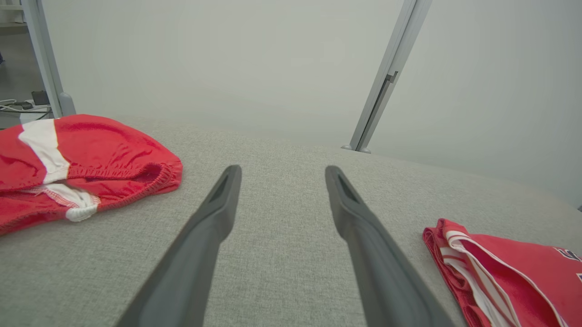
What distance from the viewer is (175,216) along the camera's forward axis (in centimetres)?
23.3

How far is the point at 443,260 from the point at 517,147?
830 mm

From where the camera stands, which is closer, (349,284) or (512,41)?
(349,284)

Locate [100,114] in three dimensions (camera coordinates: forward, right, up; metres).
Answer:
(0.753, -0.662, 0.144)

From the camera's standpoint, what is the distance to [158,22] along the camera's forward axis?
60.5 cm

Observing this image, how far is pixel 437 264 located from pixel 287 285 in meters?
0.17

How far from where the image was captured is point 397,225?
0.917 feet

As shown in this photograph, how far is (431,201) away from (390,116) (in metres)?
0.45

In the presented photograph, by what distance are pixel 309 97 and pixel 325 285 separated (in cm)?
58.1

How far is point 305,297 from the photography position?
189mm

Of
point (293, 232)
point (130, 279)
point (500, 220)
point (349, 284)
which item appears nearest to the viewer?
point (130, 279)

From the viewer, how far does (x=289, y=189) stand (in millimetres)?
303

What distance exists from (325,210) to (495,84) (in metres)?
0.75

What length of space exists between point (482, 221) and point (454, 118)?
515 mm

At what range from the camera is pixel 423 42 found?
60.9 cm

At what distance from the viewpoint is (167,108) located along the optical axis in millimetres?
733

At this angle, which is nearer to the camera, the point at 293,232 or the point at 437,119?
the point at 293,232

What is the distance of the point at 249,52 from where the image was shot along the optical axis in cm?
63.8

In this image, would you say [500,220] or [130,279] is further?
[500,220]

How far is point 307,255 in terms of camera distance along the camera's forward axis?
22.3cm

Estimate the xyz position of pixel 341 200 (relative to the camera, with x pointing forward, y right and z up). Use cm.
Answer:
(8.1, 1.8, -1.6)

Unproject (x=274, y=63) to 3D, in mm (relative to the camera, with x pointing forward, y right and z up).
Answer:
(650, -48, 270)

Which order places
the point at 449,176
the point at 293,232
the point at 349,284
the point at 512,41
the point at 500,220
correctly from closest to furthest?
the point at 349,284 → the point at 293,232 → the point at 500,220 → the point at 449,176 → the point at 512,41
